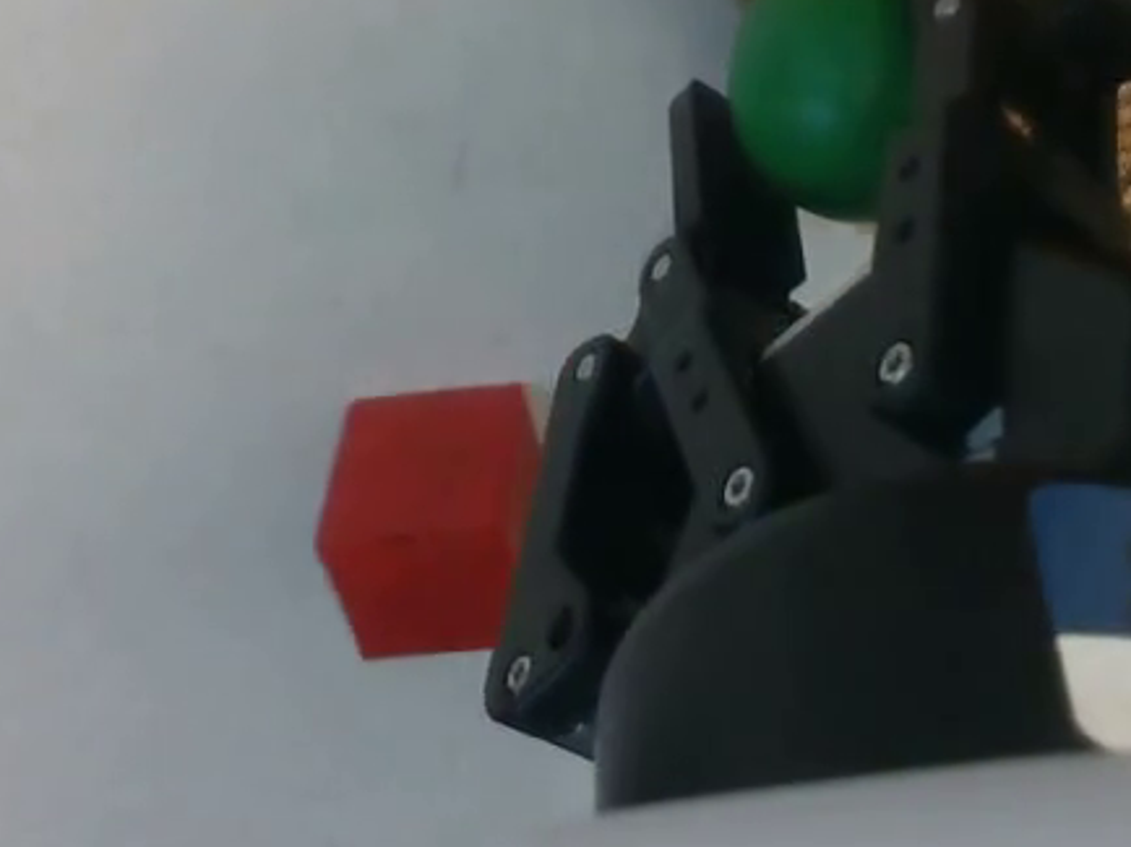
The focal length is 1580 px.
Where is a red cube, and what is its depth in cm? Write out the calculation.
Location: (433, 470)
Edges: (428, 394), (428, 652)
Size in the image = 652 − 394 = 258 px
Physical size ≈ 6.8 cm
Distance from the camera = focal length × physical size ÷ size in the image = 1580 × 6.8 ÷ 258 = 41.6 cm
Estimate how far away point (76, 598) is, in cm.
49.2
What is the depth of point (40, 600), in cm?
49.3
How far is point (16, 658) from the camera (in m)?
0.51
